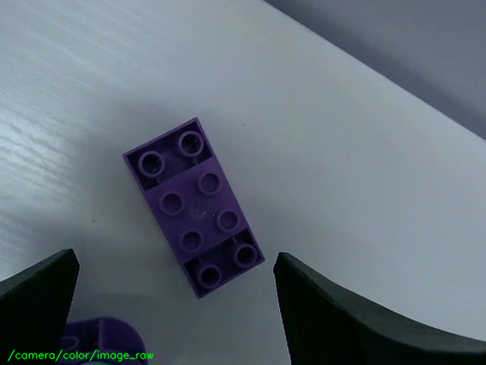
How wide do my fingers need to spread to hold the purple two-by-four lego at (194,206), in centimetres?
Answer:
3.0 centimeters
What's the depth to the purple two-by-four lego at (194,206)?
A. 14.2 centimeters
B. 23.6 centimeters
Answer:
A
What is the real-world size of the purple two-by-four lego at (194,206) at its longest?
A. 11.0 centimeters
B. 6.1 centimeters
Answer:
B
